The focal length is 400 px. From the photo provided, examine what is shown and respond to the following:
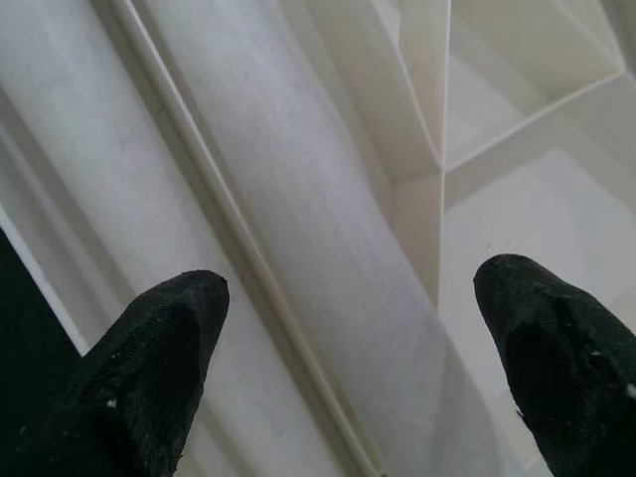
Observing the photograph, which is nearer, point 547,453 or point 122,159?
point 547,453

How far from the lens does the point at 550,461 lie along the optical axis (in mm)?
70

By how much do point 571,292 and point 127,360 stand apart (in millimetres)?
76

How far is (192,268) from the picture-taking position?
4.81 inches

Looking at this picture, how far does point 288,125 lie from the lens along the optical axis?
114mm

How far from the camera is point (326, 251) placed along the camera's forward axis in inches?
4.48

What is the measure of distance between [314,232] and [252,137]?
0.031m

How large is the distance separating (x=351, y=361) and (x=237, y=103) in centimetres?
8.0

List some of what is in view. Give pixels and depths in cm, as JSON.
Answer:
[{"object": "leg", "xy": [297, 248], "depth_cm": 11.5}]

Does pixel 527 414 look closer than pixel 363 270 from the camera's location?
Yes

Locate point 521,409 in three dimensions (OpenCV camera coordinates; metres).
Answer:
(0.041, 0.036, 0.082)

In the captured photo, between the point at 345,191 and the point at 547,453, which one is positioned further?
the point at 345,191

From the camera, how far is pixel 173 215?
11.5cm

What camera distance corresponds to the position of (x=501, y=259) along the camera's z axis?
94 millimetres

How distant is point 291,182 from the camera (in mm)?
111

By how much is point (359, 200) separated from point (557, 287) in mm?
55

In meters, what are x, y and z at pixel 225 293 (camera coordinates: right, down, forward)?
(-0.024, 0.015, 0.102)

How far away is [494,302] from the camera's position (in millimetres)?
90
